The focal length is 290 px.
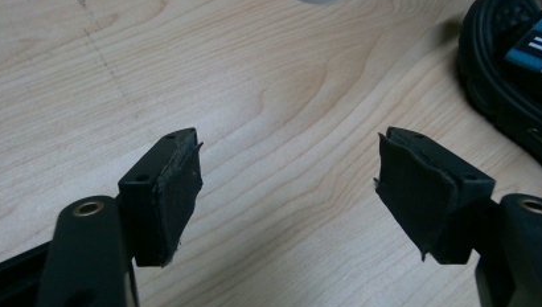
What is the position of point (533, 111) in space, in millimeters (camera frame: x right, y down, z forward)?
(159, -25, 172)

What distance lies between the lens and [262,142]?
0.161m

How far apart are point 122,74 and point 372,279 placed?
174 mm

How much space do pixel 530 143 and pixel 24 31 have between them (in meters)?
0.318

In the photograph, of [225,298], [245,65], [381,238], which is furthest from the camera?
[245,65]

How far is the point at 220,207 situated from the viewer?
142mm

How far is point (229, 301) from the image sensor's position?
0.408 ft

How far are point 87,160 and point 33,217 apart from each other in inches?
1.28

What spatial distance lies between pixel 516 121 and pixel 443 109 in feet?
0.135

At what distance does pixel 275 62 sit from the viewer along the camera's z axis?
18.8cm

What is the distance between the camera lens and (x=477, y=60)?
0.607 feet

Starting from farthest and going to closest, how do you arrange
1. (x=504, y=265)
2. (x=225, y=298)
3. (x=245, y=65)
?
(x=245, y=65) → (x=225, y=298) → (x=504, y=265)

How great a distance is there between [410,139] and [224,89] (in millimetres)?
114

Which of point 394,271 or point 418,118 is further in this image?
point 418,118

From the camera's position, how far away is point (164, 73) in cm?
17.1

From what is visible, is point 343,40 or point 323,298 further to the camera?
point 343,40

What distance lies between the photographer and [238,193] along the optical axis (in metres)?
0.146

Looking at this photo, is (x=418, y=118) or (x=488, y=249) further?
(x=418, y=118)

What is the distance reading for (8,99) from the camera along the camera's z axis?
148 millimetres

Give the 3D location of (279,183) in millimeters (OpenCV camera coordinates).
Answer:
(5, 16, 152)

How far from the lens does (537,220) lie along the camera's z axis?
6.1cm

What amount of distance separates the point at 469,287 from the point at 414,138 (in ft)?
0.343

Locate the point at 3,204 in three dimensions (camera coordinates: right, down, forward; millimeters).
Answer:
(-119, 23, 127)
